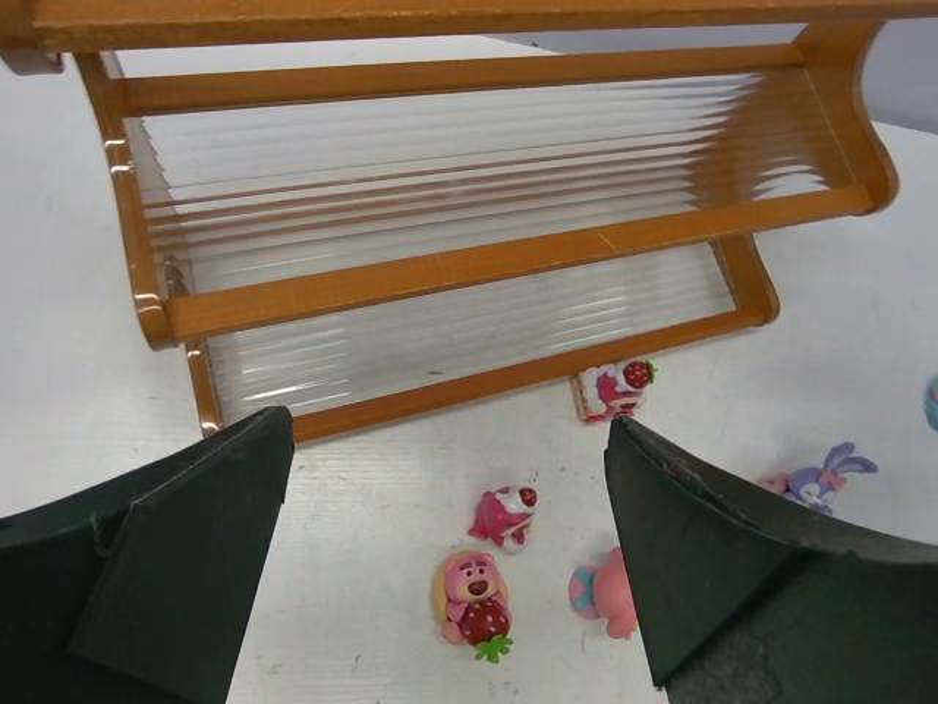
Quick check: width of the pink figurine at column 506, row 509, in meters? 0.040
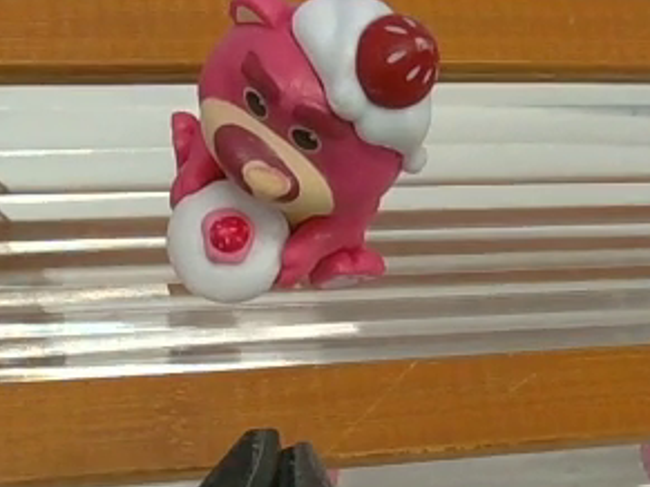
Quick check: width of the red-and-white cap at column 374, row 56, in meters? 0.017
